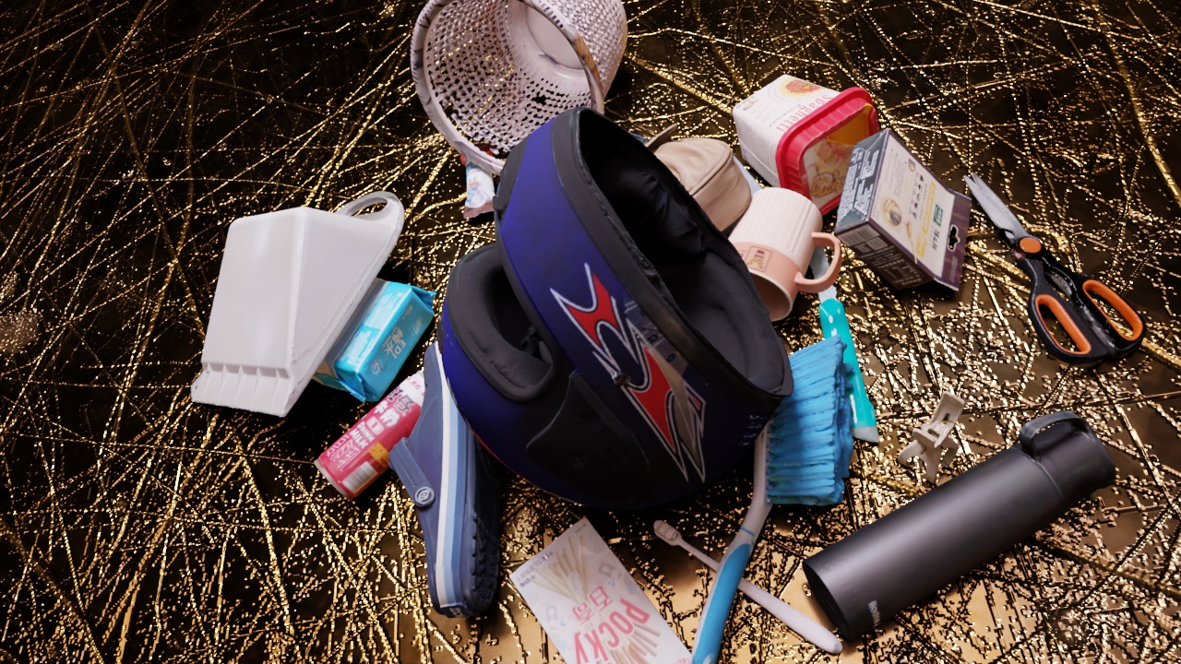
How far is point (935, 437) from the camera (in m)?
0.667
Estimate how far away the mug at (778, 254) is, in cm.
81.3
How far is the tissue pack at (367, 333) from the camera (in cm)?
88.7
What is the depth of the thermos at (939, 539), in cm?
65.9
